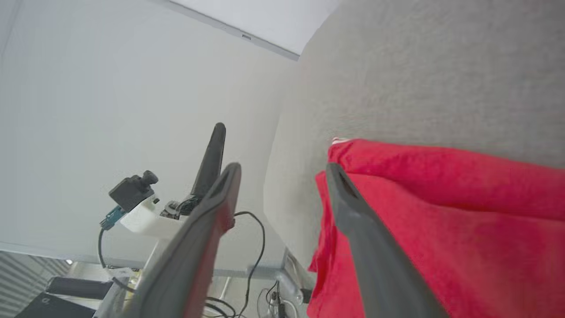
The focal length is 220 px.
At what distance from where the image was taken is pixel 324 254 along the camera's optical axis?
0.694 ft

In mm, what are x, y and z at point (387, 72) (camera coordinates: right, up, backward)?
(108, 85, -218)

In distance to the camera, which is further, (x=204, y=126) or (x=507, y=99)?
(x=204, y=126)

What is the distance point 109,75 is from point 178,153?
34.2cm

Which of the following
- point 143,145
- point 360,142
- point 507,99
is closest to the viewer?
point 507,99

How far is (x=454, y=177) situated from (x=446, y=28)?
0.408 feet

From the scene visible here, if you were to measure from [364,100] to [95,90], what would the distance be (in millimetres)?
875

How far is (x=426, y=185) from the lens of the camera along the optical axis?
0.14 meters

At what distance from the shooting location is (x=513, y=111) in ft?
0.37

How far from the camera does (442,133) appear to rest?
15.0 centimetres

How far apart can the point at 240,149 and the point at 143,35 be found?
51.5 cm

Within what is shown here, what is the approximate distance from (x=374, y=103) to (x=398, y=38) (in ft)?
0.22

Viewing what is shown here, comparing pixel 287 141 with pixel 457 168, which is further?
pixel 287 141

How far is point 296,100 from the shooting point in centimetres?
48.9

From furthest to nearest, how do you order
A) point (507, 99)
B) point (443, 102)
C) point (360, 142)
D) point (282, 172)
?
1. point (282, 172)
2. point (360, 142)
3. point (443, 102)
4. point (507, 99)

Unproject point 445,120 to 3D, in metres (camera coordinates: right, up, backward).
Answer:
(0.117, 0.025, -0.151)

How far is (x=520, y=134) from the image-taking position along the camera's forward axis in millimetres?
109

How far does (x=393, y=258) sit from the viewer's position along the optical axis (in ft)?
0.20

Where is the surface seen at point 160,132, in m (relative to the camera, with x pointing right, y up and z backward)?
(-0.442, 0.086, -0.782)

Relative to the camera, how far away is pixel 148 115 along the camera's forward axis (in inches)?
30.12

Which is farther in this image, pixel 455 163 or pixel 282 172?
pixel 282 172

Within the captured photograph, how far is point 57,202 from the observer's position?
720mm

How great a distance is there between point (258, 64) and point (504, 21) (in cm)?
79.0
